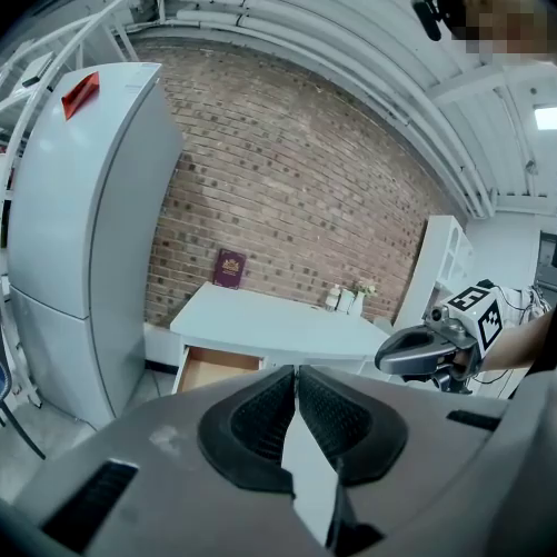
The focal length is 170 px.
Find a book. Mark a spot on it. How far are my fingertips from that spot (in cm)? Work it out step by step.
Where the fingertips would meet: at (303, 362), depth: about 11.0 cm
Book: at (230, 267), depth: about 96.1 cm
Ahead = object depth - fingertip depth = 96.1 - 11.0 = 85.1 cm
Right of the fingertips: about -37.2 cm
Down from the fingertips: about -15.7 cm
Distance = sqrt(ahead^2 + right^2 + down^2) = sqrt(85.1^2 + (-37.2)^2 + (-15.7)^2) = 94.2 cm
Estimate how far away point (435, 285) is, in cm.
138.6
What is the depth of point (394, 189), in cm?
123.8
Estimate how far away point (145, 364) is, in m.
0.883
